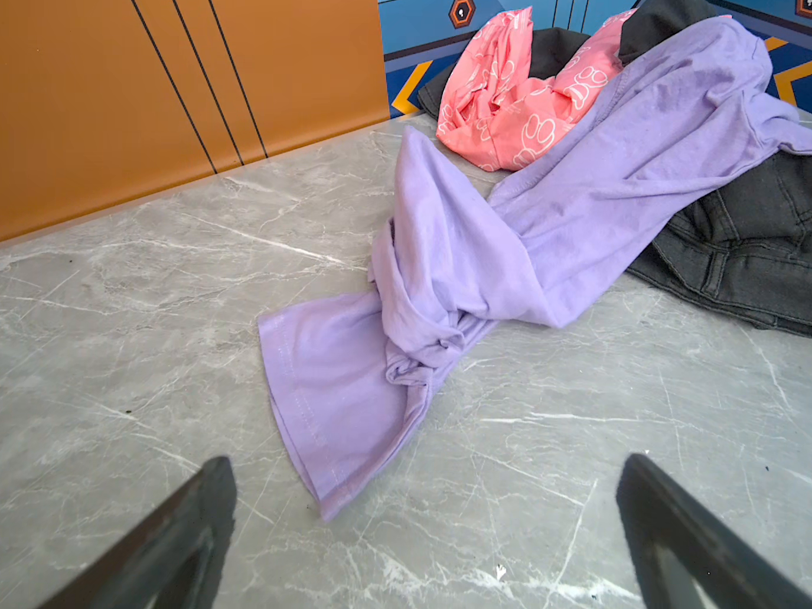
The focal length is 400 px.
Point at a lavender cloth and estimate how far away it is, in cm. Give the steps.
Pixel: (524, 254)
Edges: (269, 387), (770, 65)
Size in pixels = sqrt((770 - 269)^2 + (387 - 65)^2) = 596 px
Actual size: about 53.8 cm
Distance from the camera = focal length * actual size / size in pixels = 400 * 53.8 / 596 = 36.1 cm
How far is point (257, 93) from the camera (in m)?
0.535
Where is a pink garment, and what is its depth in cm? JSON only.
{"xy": [508, 114], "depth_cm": 48.0}
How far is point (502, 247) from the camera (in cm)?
32.8
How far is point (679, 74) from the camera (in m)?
0.387
